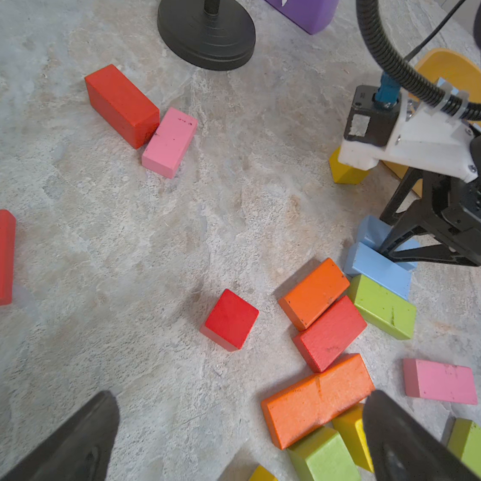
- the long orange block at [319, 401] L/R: right
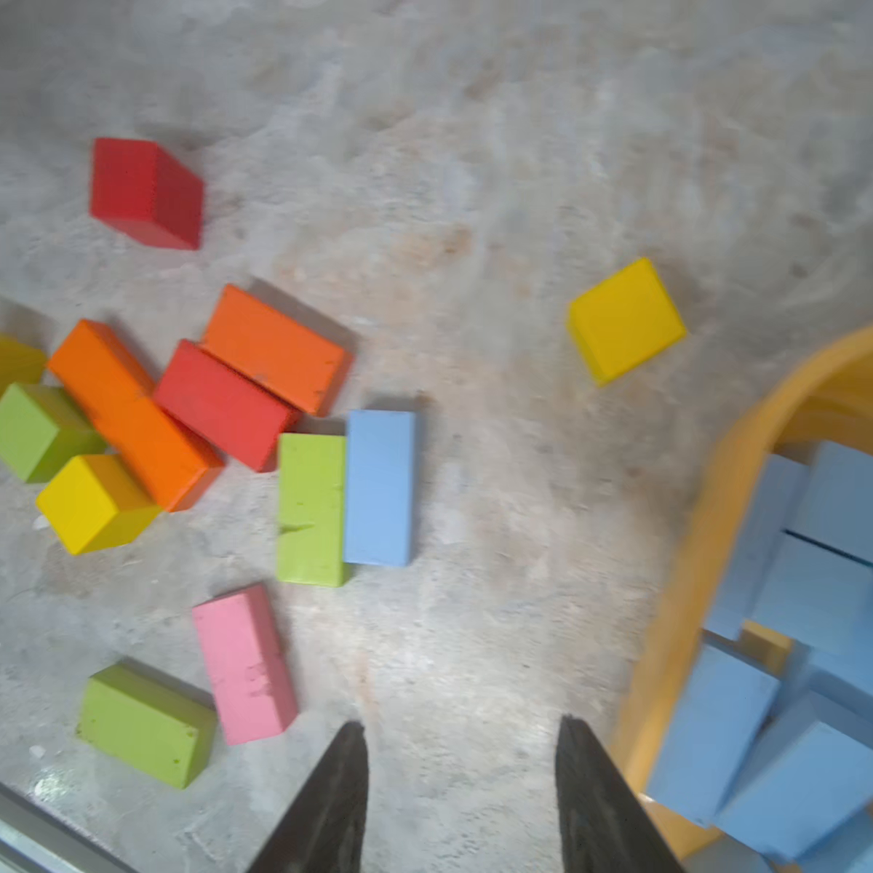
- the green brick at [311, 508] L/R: left
